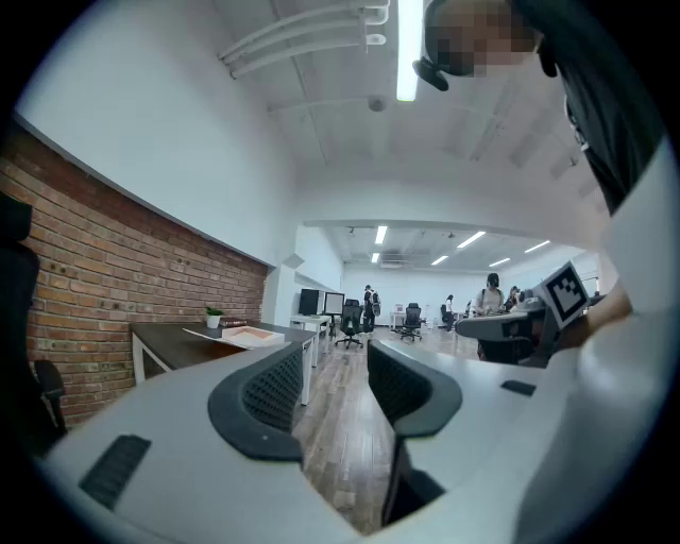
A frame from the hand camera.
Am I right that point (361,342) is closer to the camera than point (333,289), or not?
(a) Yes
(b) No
(a) Yes
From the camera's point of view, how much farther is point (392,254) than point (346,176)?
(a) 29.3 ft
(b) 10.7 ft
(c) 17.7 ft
(b) 10.7 ft
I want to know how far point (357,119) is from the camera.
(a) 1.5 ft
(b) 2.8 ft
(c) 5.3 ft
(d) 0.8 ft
(c) 5.3 ft
